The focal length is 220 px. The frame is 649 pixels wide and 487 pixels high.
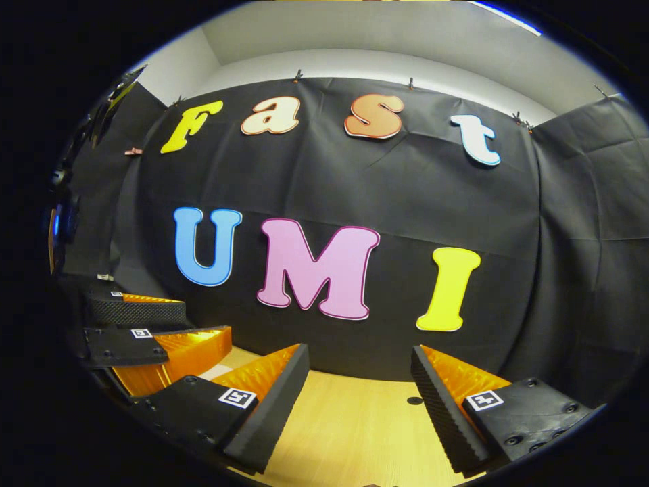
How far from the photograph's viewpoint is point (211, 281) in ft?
2.261

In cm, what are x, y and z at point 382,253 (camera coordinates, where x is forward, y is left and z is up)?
(60.3, -16.6, -3.4)

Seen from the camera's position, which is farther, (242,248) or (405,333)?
(242,248)

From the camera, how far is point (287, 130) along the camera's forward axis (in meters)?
0.685

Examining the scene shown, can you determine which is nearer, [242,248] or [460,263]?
[460,263]

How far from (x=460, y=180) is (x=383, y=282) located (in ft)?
1.490

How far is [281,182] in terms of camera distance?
667mm

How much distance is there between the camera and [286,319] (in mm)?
661

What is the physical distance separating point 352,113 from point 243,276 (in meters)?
0.763

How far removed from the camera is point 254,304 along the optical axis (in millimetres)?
679

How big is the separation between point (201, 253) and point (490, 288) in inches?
39.59

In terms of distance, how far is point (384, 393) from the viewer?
0.555 m

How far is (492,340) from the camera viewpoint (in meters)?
0.515

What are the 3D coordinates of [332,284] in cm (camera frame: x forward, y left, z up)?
(62.1, -2.1, -13.6)

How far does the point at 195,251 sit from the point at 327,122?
709 millimetres

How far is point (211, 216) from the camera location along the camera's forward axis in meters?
0.687

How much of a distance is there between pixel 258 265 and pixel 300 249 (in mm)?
157

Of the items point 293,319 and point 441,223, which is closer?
point 441,223

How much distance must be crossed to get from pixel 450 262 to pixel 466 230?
0.127 m

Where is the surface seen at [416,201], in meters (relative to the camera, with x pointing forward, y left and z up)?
(0.595, -0.272, 0.148)

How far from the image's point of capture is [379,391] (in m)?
0.566
